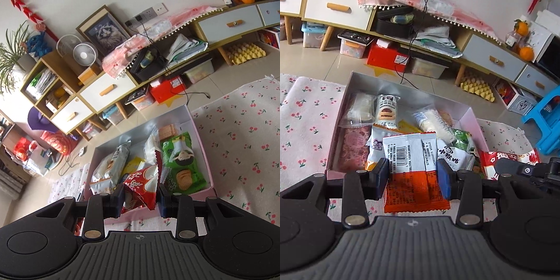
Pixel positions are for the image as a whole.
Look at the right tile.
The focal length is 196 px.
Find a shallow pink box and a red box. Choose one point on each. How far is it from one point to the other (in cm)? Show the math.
Shallow pink box: at (474, 120), depth ~ 37.4 cm
Red box: at (387, 55), depth ~ 103.4 cm
Gap in the image plane ~ 43.4 cm
Depth gap = 103.4 - 37.4 = 66.0 cm
Straight-line distance = sqrt(gap in the image plane**2 + depth gap**2) = sqrt(43.4**2 + 66.0**2) = 79.0 cm
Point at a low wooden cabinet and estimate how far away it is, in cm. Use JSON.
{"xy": [314, 0], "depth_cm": 76.4}
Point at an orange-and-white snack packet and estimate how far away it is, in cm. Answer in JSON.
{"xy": [411, 149], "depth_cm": 15.2}
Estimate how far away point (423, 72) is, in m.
1.173
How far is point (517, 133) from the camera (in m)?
0.475
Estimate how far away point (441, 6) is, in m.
0.913
